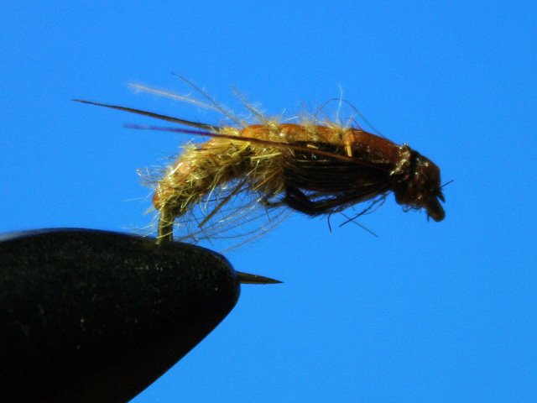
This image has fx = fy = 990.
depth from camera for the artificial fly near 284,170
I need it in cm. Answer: ~5.6cm
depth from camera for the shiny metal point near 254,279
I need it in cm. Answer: ~5.7cm
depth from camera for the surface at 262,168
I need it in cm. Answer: ~5.6cm
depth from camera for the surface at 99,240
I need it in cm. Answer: ~4.9cm
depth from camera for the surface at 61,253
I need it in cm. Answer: ~4.7cm
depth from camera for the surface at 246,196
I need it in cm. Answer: ~5.8cm
